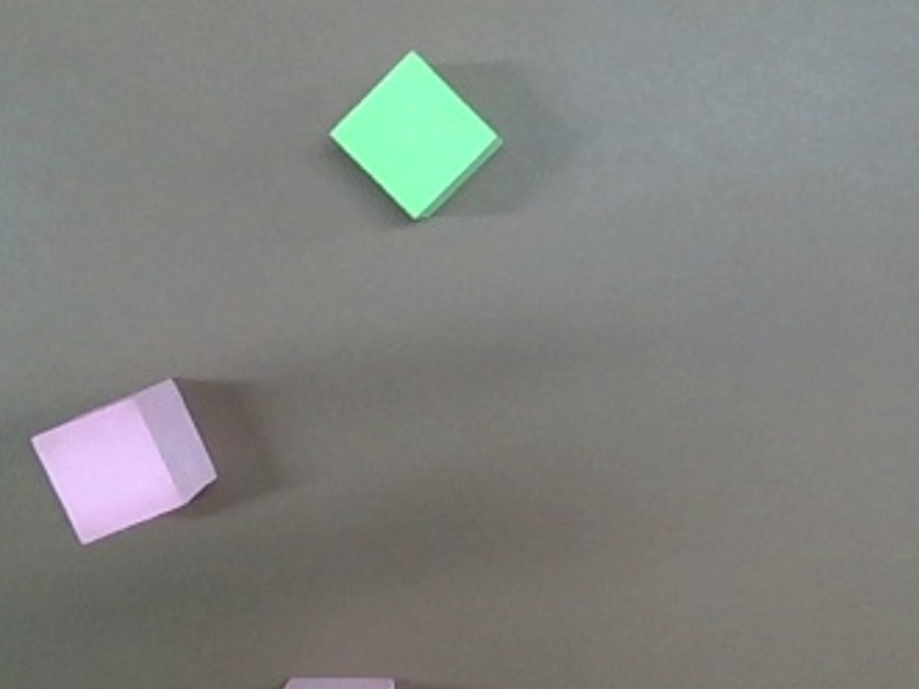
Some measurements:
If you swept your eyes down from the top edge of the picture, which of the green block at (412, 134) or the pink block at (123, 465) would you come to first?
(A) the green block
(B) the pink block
(A)

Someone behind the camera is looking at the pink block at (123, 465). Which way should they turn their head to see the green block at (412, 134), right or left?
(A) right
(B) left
(A)

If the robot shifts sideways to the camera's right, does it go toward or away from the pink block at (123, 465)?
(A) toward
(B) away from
(B)

